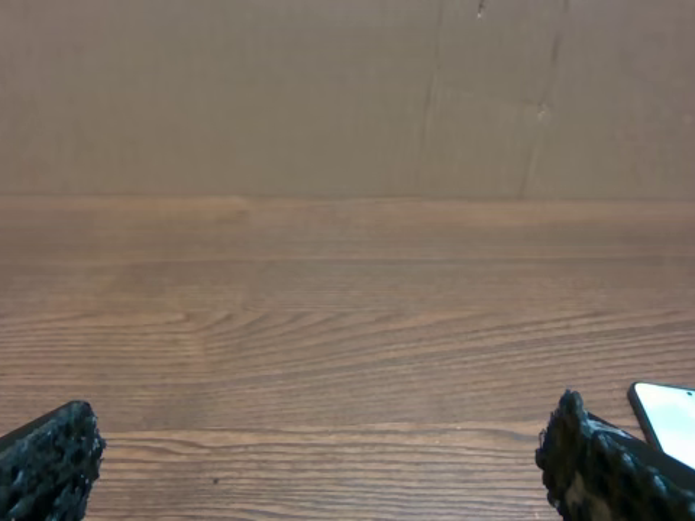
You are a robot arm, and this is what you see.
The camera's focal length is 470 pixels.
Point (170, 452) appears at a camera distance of 279 millimeters.
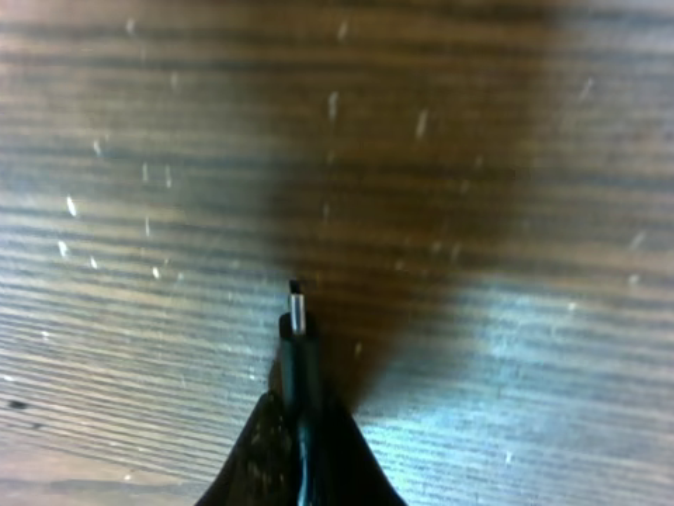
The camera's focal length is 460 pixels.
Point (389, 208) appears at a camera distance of 73 millimeters.
